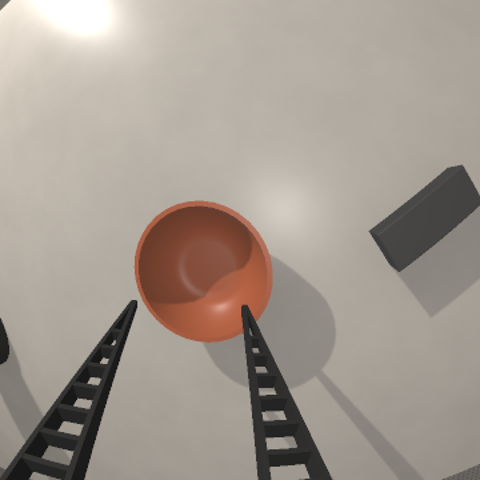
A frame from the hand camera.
**Question:** gripper pushed 20 centimetres where it points... still short of point (216, 23)?
**Answer:** No

**Question:** Tell me whether the hand should shift up or down, as the wrist camera sees it, to point at the block.
**Answer:** up

**Question:** For the TCP to reach the bowl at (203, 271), what translation is needed in the TCP frame? (Unit: centimeters)
**Answer:** right 0.7, up 0.1, forward 3.9

**Question:** Which is closest to the gripper fingers — point (124, 242) or point (358, 258)?
**Answer:** point (124, 242)

